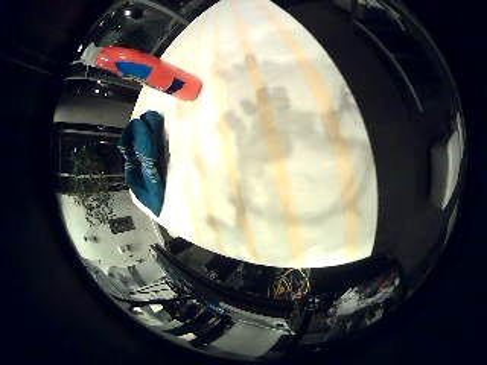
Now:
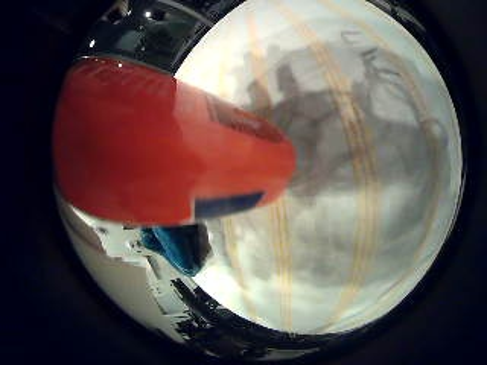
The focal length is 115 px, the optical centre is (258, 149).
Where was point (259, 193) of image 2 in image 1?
[182, 85]
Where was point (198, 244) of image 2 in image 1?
[164, 159]
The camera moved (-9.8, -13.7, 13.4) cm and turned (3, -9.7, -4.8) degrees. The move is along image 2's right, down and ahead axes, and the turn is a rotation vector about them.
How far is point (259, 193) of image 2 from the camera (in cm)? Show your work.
Match in image 1: (182, 85)
Lens distortion: too large to triangulate
Depth by eye ≈ 5.7 cm
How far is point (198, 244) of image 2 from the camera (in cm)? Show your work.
Match in image 1: (164, 159)
Lens distortion: too large to triangulate
Depth by eye ≈ 14.3 cm
